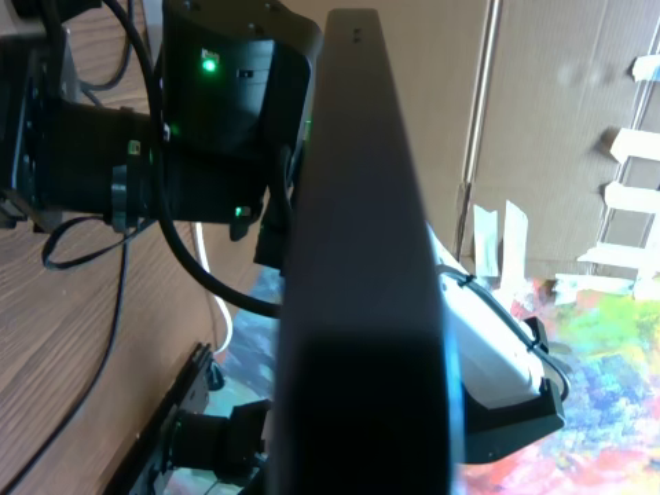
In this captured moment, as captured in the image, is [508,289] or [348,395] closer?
[348,395]

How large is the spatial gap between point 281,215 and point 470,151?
740 millimetres

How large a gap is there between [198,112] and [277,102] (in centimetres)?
3.6

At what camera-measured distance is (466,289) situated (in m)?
0.309

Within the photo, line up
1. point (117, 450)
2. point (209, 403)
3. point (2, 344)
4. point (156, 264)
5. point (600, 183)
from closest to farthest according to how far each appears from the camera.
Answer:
1. point (2, 344)
2. point (117, 450)
3. point (156, 264)
4. point (209, 403)
5. point (600, 183)

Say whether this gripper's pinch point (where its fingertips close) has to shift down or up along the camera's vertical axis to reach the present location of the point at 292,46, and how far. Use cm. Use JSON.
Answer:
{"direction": "up", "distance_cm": 12.2}

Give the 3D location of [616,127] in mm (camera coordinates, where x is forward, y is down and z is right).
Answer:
(818, -231, 550)

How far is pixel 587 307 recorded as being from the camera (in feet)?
3.252

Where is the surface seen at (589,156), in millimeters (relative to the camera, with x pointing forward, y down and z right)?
(847, -181, 512)

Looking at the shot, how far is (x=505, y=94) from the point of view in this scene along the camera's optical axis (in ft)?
2.707

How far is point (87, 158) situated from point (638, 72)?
3.020 ft

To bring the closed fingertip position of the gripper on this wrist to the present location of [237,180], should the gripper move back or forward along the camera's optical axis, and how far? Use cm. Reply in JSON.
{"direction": "forward", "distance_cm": 14.9}

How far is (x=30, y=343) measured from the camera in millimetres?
365

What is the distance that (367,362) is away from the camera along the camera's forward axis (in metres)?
0.044

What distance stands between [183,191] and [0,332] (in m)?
0.209

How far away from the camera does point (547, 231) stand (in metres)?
0.927

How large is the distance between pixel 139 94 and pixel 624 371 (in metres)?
1.182

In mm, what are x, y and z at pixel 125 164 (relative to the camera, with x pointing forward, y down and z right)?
(223, -40, -98)

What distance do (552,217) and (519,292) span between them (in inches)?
7.47

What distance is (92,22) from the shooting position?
409 mm

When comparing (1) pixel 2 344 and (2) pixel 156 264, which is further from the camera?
(2) pixel 156 264

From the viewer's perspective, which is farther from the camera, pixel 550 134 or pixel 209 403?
pixel 550 134

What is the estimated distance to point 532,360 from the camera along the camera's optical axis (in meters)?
0.343

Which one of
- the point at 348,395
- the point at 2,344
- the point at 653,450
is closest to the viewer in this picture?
the point at 348,395

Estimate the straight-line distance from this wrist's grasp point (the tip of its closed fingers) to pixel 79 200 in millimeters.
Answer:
189

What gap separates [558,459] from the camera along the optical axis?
1.171m

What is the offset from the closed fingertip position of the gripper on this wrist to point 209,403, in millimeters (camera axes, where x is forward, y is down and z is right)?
(603, 206, -189)
